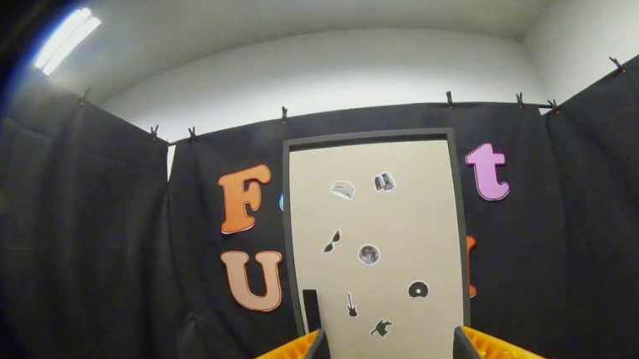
Tell me how far into the scene the short dark vertical handle near (310, 309) sits, measured from the camera.
A. 22.5cm
B. 48.4cm
B.

Along the viewing direction, how far away is the shoe cabinet near (376, 274)?
A. 73.1cm
B. 48.5cm
C. 32.1cm
D. 110.2cm
B.

What is the depth value of the spot at (445, 256)?
A. 13.0cm
B. 24.5cm
C. 46.1cm
D. 6.9cm
C.

Could you work out the distance between the shoe cabinet near (376, 274) and the short dark vertical handle near (310, 309)?
A. 15.4cm
B. 28.6cm
C. 53.0cm
A.

In this picture, how far from the camera is the spot at (209, 318)?
A. 102.2cm
B. 194.7cm
A.

Which is closest to the camera between the spot at (422, 251) and the spot at (330, 32)?
A. the spot at (422, 251)
B. the spot at (330, 32)
A.

If I'm looking through this camera, how far away is the spot at (362, 348)?
A. 20.6cm
B. 45.1cm
B.

Tell me the distance from the viewpoint to the spot at (316, 98).
A. 170.7cm
B. 84.3cm
A.

